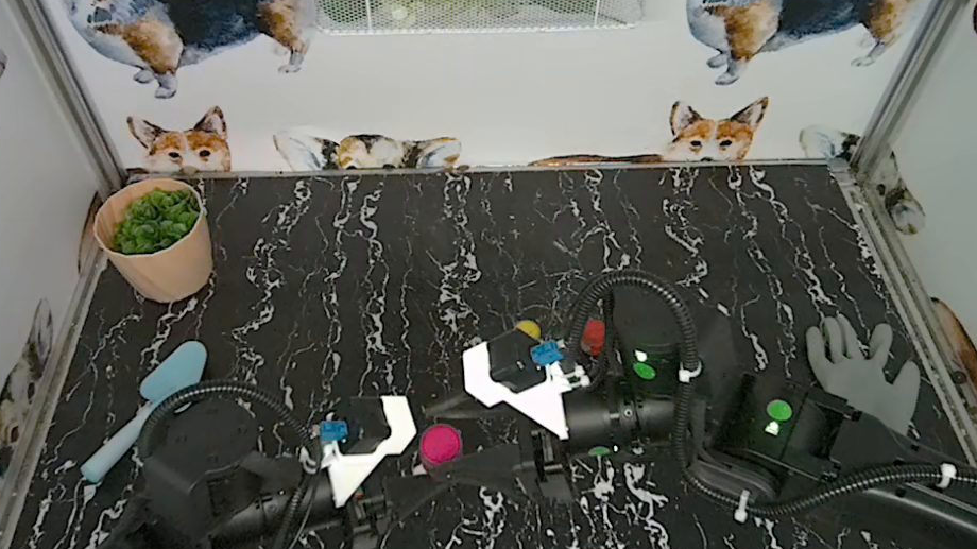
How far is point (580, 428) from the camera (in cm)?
56.1
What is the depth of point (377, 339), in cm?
104.9
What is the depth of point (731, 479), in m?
0.51
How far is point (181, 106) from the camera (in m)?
1.19
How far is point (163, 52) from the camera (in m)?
1.12
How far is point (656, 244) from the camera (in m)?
1.16
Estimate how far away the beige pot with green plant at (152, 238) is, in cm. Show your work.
Opposite edges: (143, 174), (161, 303)
Actual size ≈ 17.6 cm
Size in pixels = √((161 - 143)² + (303 - 174)²) = 130 px
Focal length ≈ 790 px
Distance = focal length × actual size / size in pixels = 790 × 17.6 / 130 = 107.0 cm
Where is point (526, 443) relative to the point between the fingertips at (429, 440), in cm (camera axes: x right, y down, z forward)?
6.9, -1.2, -5.5
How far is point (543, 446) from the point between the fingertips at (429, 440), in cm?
9.7
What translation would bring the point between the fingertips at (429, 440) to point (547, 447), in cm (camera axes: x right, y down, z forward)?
8.4, -0.8, -5.4
